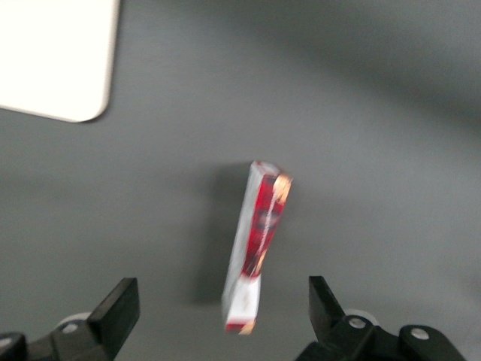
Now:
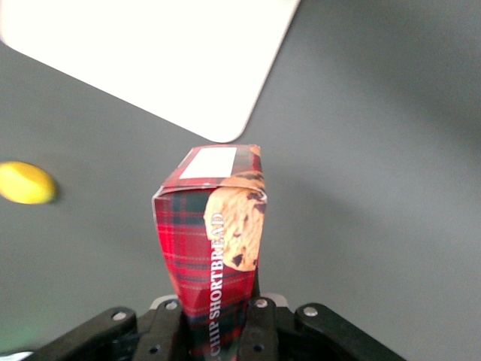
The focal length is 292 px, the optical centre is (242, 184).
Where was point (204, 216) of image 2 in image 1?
moved
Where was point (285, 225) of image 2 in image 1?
[201, 181]
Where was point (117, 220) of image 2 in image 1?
[25, 230]
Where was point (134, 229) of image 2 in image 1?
[47, 233]
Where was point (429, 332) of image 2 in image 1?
[352, 239]
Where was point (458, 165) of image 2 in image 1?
[330, 85]
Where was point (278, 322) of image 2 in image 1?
on the gripper
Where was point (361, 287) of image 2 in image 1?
[287, 219]
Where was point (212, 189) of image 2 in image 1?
moved
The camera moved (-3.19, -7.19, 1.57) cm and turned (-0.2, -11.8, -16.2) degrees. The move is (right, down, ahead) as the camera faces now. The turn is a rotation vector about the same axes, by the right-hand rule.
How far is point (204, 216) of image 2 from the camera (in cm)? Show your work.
In image 1: it moved, so can't triangulate
Depth by eye ≈ 8.4 cm
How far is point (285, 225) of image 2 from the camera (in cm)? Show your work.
In image 1: (201, 181)
Lens distortion: small
With the camera's turn undone = (201, 181) rotated by (0.2, 11.8, 16.2) degrees = (263, 177)
Disparity in y = 177 − 225 = -48 px
Pixels from centre = 177 − 184 = -7 px
Depth = (focal length × move down − pixels from centre × move ahead) / disparity = (292 × (-7.19) − (-7) × 1.57) / (-48) = (-2099.48 − (-10.99)) / (-48) = -2088.49 / (-48) = 43.5 cm
